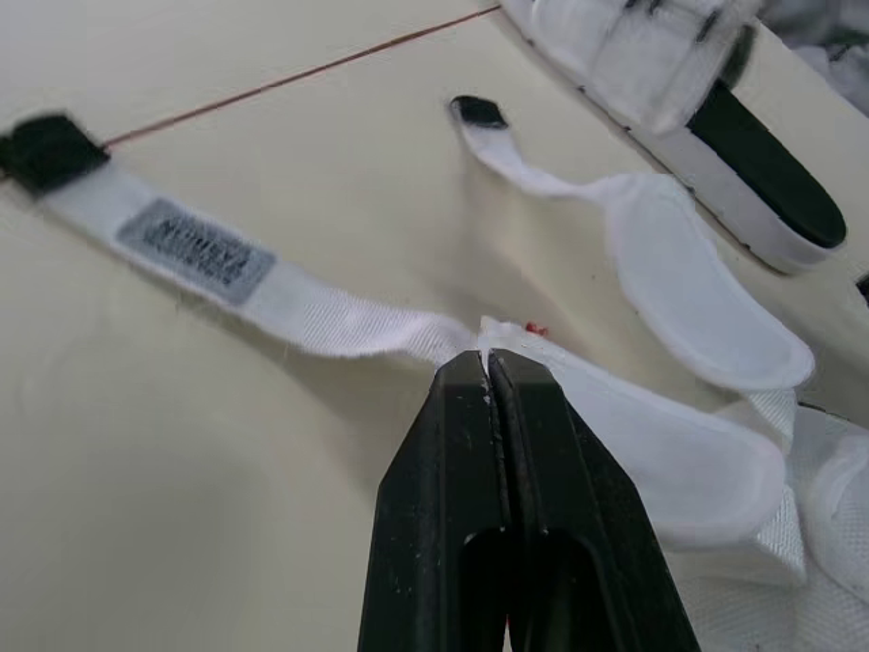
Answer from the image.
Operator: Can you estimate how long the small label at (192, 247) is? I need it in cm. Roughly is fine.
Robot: 4 centimetres.
